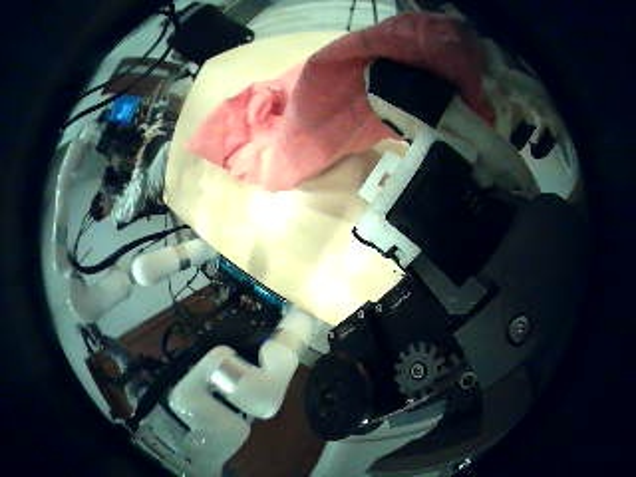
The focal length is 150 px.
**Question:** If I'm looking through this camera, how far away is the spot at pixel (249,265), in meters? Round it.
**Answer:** approx. 0.43 m

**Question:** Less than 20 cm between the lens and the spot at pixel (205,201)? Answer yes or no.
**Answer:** no

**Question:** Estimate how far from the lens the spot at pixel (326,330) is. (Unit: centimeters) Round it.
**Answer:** approx. 134 cm

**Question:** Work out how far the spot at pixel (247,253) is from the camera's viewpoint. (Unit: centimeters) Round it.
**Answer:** approx. 42 cm

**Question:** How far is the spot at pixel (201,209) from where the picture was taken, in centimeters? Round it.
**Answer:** approx. 45 cm

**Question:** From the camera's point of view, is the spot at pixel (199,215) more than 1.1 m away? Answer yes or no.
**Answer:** no

